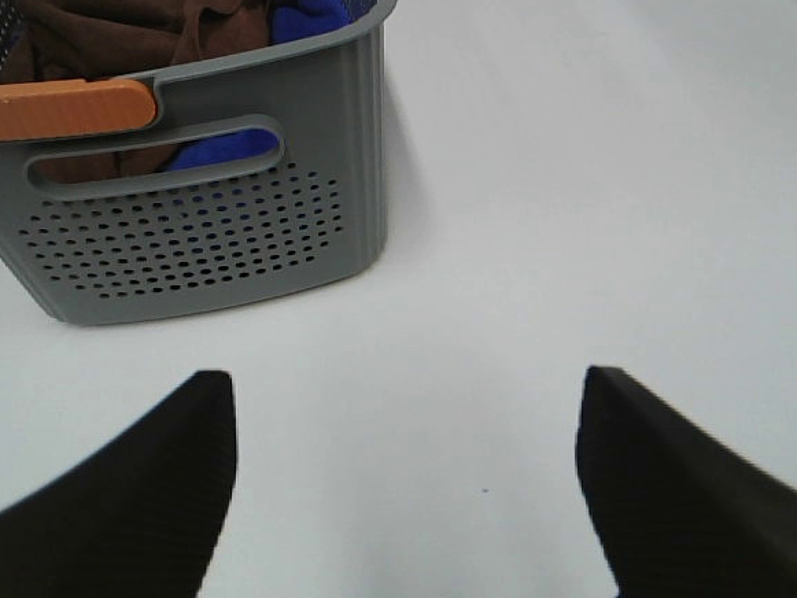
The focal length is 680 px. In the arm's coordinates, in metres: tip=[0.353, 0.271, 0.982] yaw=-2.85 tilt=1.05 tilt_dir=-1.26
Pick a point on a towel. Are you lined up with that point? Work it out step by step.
Towel: pixel (120, 8)
Going straight down, the gripper lands: below the image
Error right in the image ~ -0.187 m
Error up in the image ~ 0.347 m
Image right, in the arm's axes = (cos(yaw), sin(yaw)) = (cos(-2.85), sin(-2.85)) = (-0.958, -0.287)
Image up, in the arm's axes = (-sin(yaw), cos(yaw)) = (0.287, -0.958)
Move = error right * image right + error up * image up = -0.187 * (-0.958, -0.287) + 0.347 * (0.287, -0.958) = (0.279, -0.279) m
Target = tip + move = (0.353, 0.271) + (0.279, -0.279) = (0.632, -0.008) m
Length of the move = sqrt(0.279**2 + (-0.279)**2) = 0.395 m
Lined up (within 0.02 m)? 0.395 >= 0.02, so no
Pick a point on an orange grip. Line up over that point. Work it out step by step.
Orange grip: pixel (58, 111)
Going straight down, the gripper lands: below the image
Error right in the image ~ -0.147 m
Error up in the image ~ 0.174 m
Image right, in the arm's axes = (cos(yaw), sin(yaw)) = (cos(-2.85), sin(-2.85)) = (-0.958, -0.287)
Image up, in the arm's axes = (-sin(yaw), cos(yaw)) = (0.287, -0.958)
Move = error right * image right + error up * image up = -0.147 * (-0.958, -0.287) + 0.174 * (0.287, -0.958) = (0.191, -0.125) m
Target = tip + move = (0.353, 0.271) + (0.191, -0.125) = (0.544, 0.146) m
Length of the move = sqrt(0.191**2 + (-0.125)**2) = 0.228 m
Lined up to begin with (within 0.02 m)? 0.228 >= 0.02, so no
